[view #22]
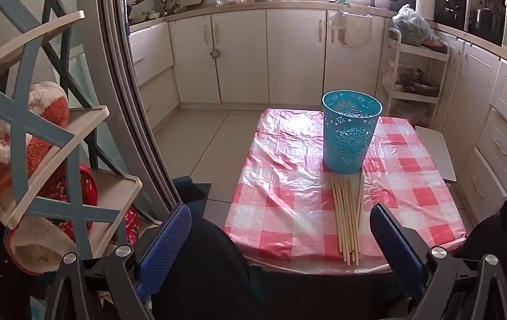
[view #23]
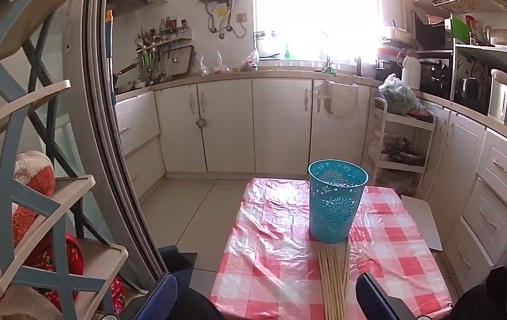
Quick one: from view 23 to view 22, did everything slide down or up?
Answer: up
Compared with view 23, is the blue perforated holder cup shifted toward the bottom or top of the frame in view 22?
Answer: top
